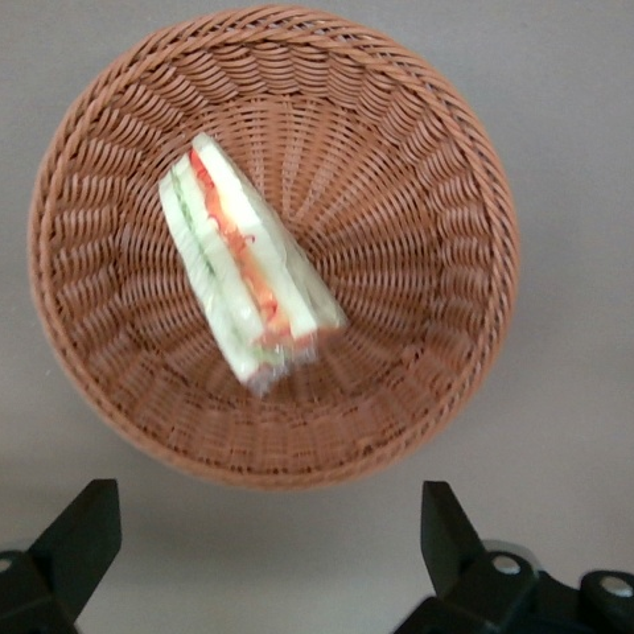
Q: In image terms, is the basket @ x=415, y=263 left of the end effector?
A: nope
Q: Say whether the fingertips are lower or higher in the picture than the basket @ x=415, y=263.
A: lower
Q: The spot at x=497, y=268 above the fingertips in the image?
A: yep
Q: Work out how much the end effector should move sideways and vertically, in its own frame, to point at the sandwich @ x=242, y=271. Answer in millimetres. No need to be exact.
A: left by 22 millimetres and up by 62 millimetres
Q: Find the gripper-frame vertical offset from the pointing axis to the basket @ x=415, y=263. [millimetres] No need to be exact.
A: up by 62 millimetres
